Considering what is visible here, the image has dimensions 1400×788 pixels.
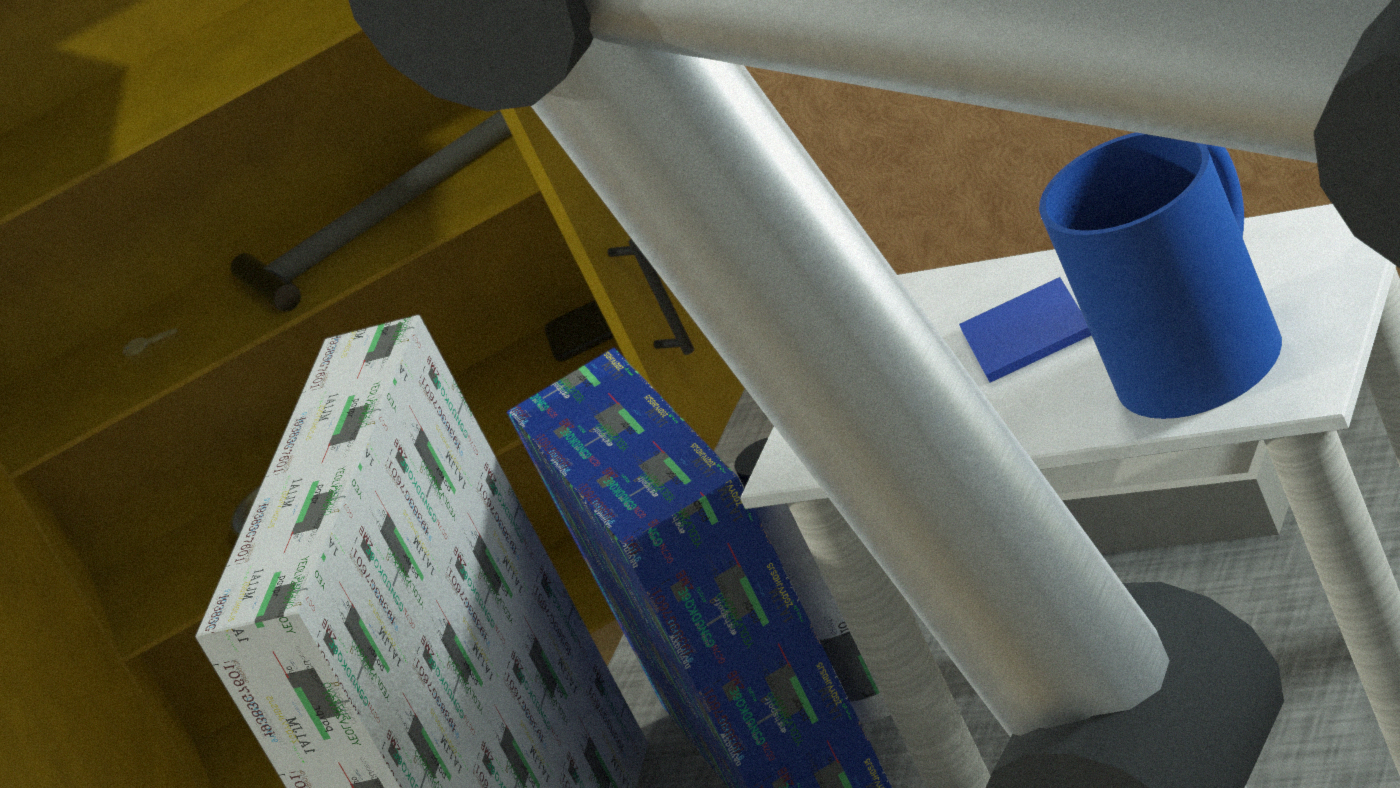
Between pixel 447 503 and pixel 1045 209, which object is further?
pixel 447 503

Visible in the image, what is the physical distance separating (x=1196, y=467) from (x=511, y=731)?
1.313 feet

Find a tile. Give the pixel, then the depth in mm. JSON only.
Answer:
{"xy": [1025, 329], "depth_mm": 1719}

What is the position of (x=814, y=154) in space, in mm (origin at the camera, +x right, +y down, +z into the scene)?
(67, -140, 2232)

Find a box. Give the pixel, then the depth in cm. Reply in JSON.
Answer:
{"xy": [694, 583], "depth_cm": 179.4}

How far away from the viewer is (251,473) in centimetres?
379.1

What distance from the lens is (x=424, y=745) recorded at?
5.768ft

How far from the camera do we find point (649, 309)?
333.6 cm

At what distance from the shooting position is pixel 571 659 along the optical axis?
1929 millimetres

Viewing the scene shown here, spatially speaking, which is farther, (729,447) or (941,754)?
(729,447)

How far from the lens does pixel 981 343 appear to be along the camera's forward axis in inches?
67.88

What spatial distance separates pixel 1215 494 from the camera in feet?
6.303

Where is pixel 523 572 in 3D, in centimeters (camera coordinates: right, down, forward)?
(-8.8, 8.9, 190.0)

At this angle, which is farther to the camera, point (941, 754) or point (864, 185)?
point (864, 185)

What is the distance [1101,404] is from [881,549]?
23.6cm

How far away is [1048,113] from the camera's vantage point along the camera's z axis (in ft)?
4.153

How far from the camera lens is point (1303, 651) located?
1840 mm

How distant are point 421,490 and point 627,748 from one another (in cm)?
22.7

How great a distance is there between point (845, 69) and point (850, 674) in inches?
26.64
